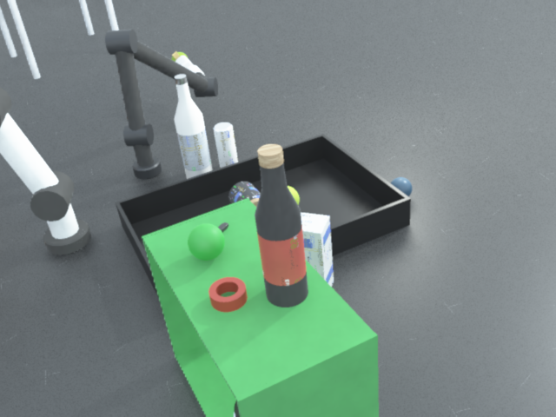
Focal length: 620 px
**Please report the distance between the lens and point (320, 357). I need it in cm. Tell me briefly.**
About 77 centimetres from the camera.

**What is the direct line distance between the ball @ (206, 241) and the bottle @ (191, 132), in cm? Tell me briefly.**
roughly 77 centimetres

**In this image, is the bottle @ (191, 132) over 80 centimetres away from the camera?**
yes

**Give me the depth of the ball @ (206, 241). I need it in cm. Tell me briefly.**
Roughly 92 centimetres.

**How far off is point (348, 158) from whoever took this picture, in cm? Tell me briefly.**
Estimated at 162 centimetres.

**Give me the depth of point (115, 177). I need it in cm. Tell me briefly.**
I'd estimate 179 centimetres.

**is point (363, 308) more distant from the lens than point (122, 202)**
no

